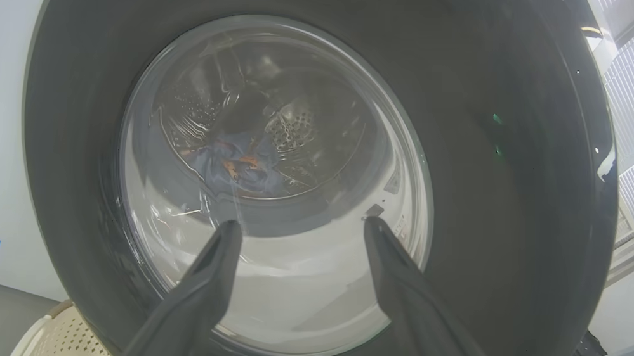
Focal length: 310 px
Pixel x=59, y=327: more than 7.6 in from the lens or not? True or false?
true

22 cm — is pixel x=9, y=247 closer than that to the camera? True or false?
false

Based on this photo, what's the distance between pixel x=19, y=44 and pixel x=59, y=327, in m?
approximately 0.367 m

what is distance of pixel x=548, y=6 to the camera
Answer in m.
approximately 0.146 m

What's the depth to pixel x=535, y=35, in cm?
approximately 15.1 cm

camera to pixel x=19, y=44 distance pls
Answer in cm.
approximately 25.4 cm

